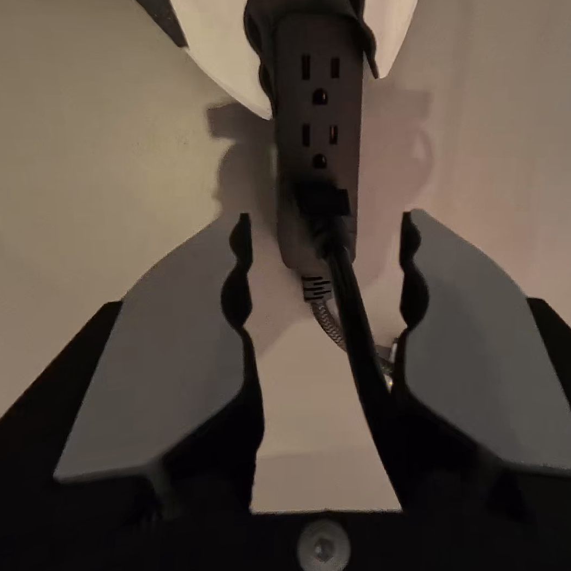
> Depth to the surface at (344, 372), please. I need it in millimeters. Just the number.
288
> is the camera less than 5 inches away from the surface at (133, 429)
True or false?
True
